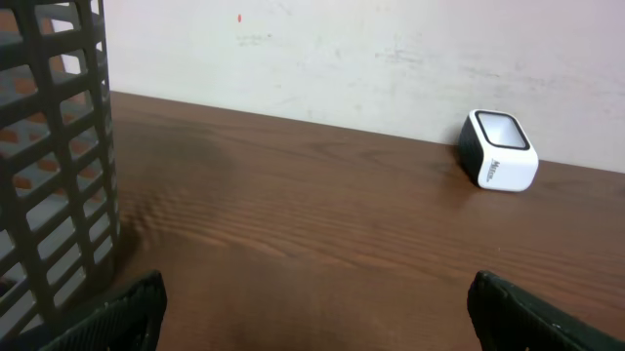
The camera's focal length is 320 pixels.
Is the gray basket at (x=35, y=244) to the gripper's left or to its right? Relative to the end effector, the gray basket at (x=35, y=244) falls on the left.
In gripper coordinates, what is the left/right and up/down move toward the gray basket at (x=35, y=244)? The sideways and vertical offset from the gripper's axis to the gray basket at (x=35, y=244) is 14.3 cm left and 3.1 cm down.
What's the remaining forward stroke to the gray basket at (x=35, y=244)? In the gripper's forward direction, the gap from the tips to the gray basket at (x=35, y=244) measures 5.8 cm.
